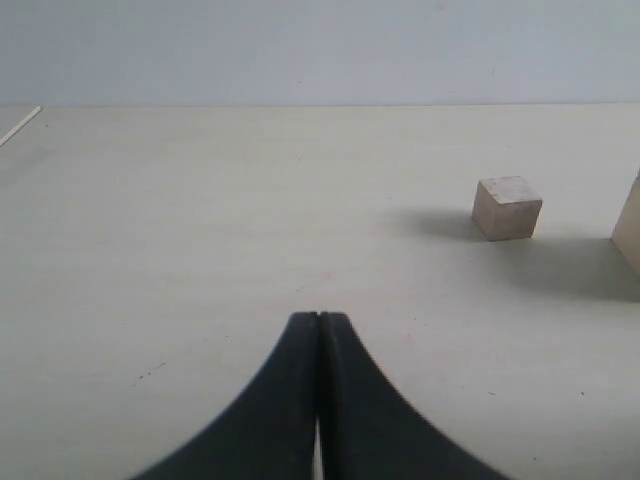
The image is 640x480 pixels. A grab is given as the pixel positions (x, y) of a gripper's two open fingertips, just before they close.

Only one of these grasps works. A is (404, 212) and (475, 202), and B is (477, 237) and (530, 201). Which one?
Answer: B

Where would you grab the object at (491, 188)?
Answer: [[460, 195], [514, 250]]

